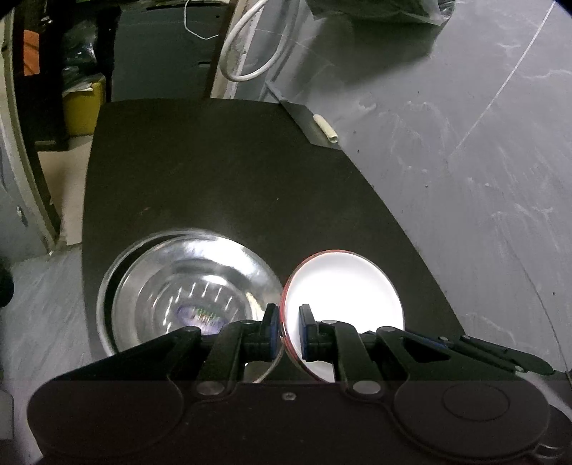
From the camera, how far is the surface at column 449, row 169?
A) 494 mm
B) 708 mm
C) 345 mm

C

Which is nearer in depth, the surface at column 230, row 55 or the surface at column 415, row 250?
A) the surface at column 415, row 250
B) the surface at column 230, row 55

A

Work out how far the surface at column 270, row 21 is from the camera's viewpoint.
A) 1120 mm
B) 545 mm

B

